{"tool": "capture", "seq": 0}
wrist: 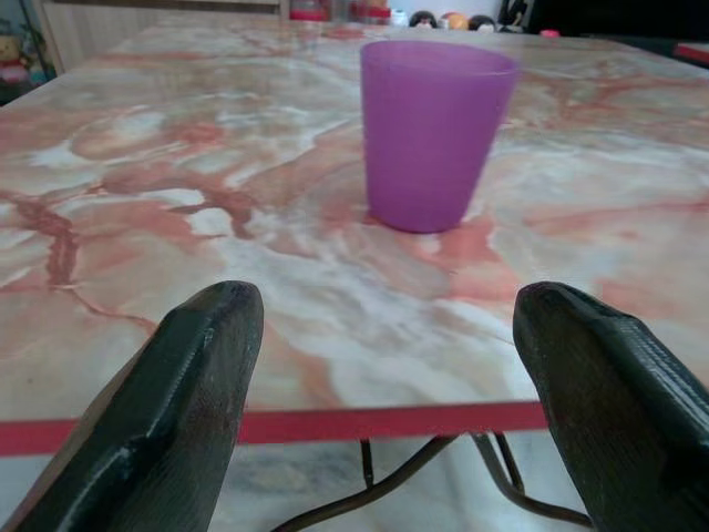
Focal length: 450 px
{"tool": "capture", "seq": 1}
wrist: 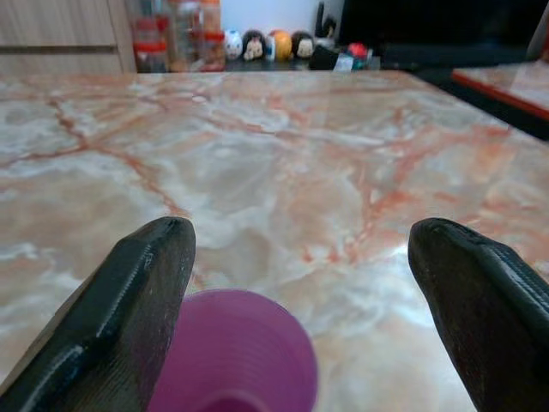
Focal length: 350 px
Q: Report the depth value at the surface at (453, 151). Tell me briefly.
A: Around 0.495 m.
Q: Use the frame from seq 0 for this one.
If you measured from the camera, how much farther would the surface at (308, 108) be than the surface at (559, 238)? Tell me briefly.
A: 0.159 m farther.
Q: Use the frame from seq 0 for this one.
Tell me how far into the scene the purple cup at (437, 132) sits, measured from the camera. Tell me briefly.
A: About 0.198 m.
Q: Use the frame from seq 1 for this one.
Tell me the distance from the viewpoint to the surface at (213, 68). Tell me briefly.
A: The surface at (213, 68) sits about 1.250 m away.
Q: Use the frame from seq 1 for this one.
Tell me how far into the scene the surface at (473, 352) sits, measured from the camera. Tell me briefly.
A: Looks like 0.073 m.
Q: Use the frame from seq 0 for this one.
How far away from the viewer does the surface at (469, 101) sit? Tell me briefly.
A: It's about 0.192 m away.
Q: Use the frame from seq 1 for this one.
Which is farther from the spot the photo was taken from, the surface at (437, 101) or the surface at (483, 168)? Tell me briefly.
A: The surface at (437, 101) is further.
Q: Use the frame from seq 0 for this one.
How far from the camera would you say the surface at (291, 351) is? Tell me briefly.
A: Roughly 0.164 m.
